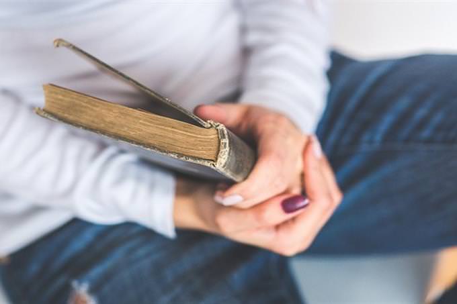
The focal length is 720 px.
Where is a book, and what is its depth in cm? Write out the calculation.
Pixel: (152, 129)
Edge pixels: (43, 87), (253, 166)
Span in pixels = sqrt((253 - 43)**2 + (166 - 87)**2) = 224 px
Real span ~ 14.0 cm
Depth = focal length * real span / span in pixels = 720 * 14.0 / 224 = 45.0 cm
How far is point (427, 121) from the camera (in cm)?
63.2
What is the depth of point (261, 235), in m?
0.574
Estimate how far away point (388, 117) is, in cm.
65.2
